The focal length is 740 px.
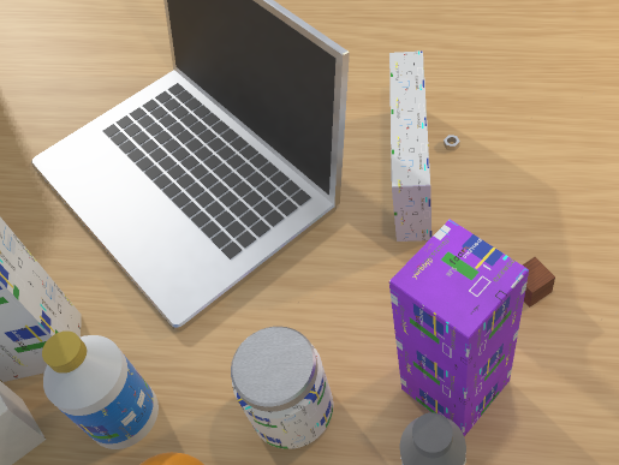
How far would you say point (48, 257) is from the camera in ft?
2.714

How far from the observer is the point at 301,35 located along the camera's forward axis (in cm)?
69.0

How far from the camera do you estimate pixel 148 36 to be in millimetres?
1021

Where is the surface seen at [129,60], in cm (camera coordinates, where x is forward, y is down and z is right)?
(99.7, -22.9, -24.0)

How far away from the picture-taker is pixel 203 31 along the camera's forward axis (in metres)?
0.842

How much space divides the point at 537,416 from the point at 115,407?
362 millimetres

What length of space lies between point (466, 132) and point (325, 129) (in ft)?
0.651

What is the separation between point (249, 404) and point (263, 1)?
379 mm

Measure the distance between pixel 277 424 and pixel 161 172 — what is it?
0.363 meters

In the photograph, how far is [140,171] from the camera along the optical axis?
86.4cm

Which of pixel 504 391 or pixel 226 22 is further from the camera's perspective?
pixel 226 22

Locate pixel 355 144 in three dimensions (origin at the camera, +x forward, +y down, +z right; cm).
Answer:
(85.6, -10.2, 5.3)

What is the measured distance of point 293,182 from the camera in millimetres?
822

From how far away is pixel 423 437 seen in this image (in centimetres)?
54.6

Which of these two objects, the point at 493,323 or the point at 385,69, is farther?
the point at 385,69

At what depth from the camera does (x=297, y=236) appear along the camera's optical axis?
78.3 centimetres

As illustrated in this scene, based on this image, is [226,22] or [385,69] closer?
[226,22]
